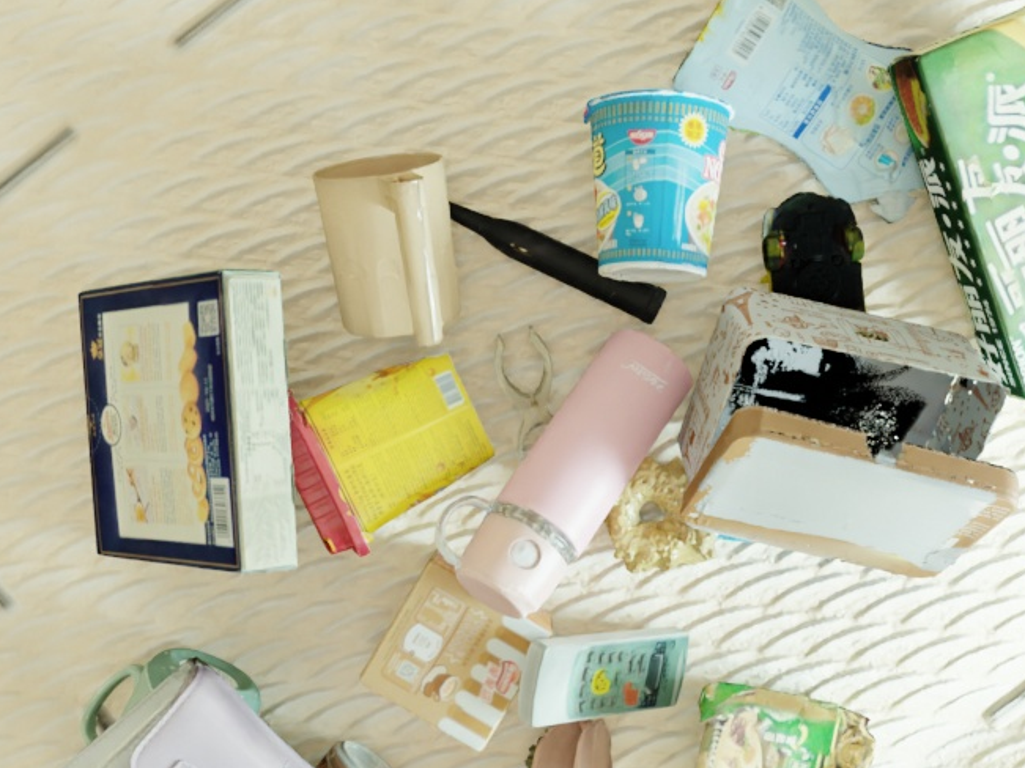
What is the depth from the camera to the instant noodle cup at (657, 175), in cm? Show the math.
Opposite edges: (657, 90), (657, 281)
True span parallel to the image plane: about 12.4 cm
Apparent span = 281 - 90 = 191 px
Focal length: about 1440 px
Distance = focal length * true span / apparent span = 1440 * 12.4 / 191 = 93.5 cm
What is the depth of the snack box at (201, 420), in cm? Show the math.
Opposite edges: (188, 274), (188, 566)
True span parallel to the image plane: about 18.5 cm
Apparent span = 566 - 274 = 292 px
Distance = focal length * true span / apparent span = 1440 * 18.5 / 292 = 91.2 cm
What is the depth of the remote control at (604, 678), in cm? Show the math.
Opposite edges: (521, 684), (685, 672)
True span parallel to the image plane: about 10.9 cm
Apparent span = sqrt((685 - 521)^2 + (684 - 672)^2) = 164 px
Distance = focal length * true span / apparent span = 1440 * 10.9 / 164 = 95.7 cm
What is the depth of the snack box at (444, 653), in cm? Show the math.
Opposite edges: (543, 613), (469, 747)
True span parallel to the image plane: about 10.3 cm
Apparent span = sqrt((543 - 469)^2 + (747 - 613)^2) = 153 px
Distance = focal length * true span / apparent span = 1440 * 10.3 / 153 = 96.9 cm
